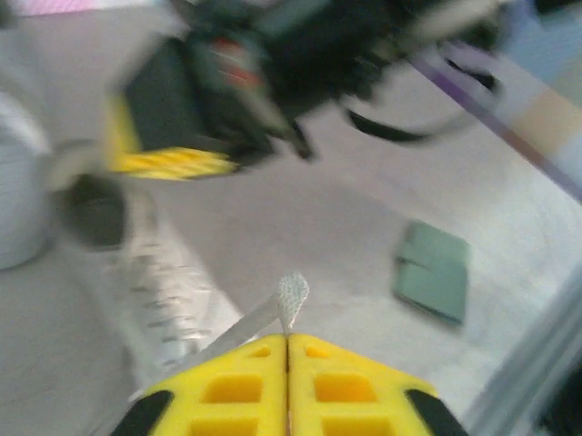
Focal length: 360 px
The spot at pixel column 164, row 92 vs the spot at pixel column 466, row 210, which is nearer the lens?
spot at pixel column 164, row 92
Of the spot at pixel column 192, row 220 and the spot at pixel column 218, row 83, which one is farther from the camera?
spot at pixel column 192, row 220
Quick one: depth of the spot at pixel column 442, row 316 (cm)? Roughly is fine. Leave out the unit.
36
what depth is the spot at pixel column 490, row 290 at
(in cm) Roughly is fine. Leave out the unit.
40
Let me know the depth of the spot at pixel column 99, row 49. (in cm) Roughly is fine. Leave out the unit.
49
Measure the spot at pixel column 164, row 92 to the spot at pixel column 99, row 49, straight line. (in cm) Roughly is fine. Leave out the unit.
43
